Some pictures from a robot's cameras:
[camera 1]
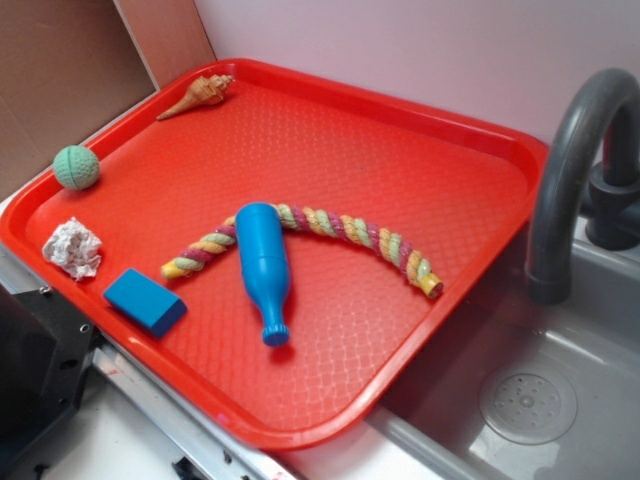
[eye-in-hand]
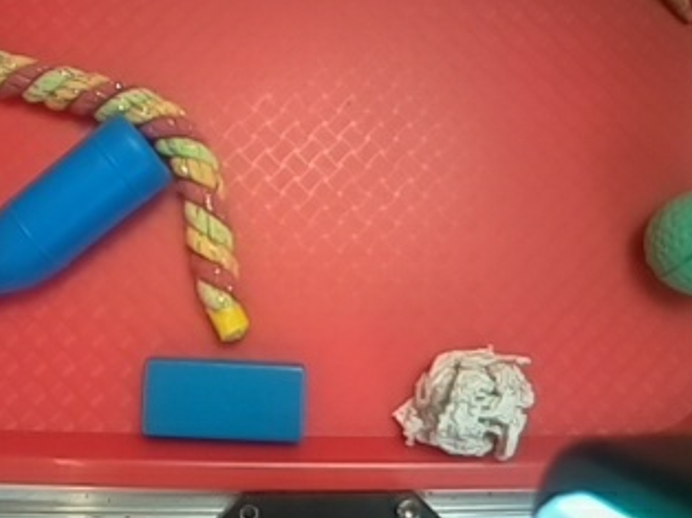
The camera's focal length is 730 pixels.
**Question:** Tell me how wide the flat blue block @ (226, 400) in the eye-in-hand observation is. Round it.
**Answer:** 3 cm.

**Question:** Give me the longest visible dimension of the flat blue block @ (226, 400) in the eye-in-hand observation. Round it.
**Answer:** 6 cm.

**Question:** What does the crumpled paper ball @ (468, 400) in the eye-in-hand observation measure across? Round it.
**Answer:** 4 cm.

